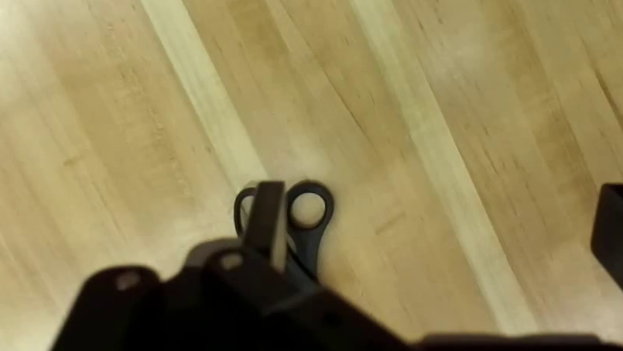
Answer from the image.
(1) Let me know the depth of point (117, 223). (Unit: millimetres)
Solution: 430 mm.
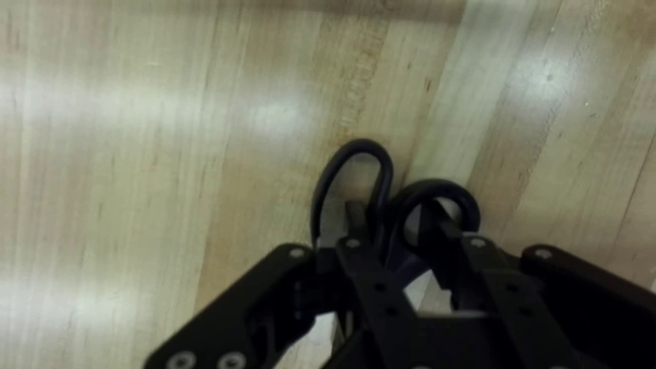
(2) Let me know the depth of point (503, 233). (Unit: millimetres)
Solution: 174 mm.
